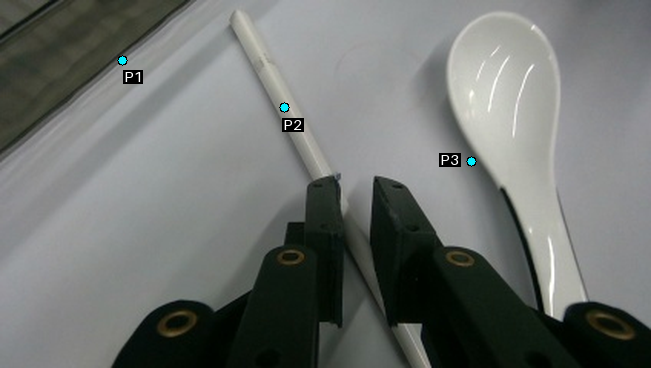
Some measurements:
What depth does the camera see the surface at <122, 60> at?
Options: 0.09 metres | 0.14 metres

0.14 metres

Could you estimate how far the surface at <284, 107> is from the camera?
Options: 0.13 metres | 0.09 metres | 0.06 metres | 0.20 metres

0.13 metres

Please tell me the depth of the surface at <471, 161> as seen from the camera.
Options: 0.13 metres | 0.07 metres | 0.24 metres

0.13 metres

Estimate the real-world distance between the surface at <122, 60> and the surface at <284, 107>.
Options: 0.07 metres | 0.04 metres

0.07 metres

